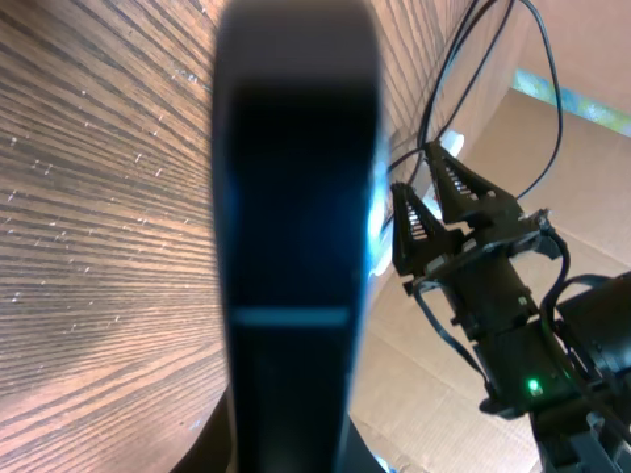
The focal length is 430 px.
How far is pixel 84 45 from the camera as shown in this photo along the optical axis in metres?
0.104

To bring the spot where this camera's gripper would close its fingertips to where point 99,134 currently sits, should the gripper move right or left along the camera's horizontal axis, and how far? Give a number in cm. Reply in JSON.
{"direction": "left", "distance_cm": 5.7}

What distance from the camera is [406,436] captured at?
0.926 m

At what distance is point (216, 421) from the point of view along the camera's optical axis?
67mm

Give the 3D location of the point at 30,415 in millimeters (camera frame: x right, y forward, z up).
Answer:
(-115, 163, -72)

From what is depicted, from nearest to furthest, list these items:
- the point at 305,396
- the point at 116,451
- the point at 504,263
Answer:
the point at 305,396 → the point at 116,451 → the point at 504,263

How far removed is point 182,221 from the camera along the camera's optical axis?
7.10 inches

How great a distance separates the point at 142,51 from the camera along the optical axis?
120 millimetres

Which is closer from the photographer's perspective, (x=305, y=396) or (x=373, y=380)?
(x=305, y=396)

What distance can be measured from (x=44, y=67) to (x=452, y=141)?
1.670 ft

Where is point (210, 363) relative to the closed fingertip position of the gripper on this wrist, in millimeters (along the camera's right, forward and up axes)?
(-68, 207, -57)

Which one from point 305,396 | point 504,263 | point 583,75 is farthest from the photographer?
point 583,75

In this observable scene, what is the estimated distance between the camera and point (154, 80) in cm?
12.9

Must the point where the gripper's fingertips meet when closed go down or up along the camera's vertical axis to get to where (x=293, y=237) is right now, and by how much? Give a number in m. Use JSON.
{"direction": "up", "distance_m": 0.034}

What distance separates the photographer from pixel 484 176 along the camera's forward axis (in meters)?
0.936

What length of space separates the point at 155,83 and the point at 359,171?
0.110m

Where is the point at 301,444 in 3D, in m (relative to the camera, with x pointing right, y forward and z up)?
(-0.002, 0.062, -0.030)

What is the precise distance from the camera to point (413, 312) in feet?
3.126

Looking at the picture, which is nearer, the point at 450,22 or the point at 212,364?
the point at 212,364

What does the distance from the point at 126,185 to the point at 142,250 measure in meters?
0.035

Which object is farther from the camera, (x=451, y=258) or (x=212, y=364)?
(x=451, y=258)

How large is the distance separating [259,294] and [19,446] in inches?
7.22

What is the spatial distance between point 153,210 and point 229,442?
0.119 metres

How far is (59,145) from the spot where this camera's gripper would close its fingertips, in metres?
0.088

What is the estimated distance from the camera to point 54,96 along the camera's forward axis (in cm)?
10.4

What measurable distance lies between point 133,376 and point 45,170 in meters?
0.140

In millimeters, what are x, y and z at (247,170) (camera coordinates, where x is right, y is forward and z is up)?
(-7, 44, 7)
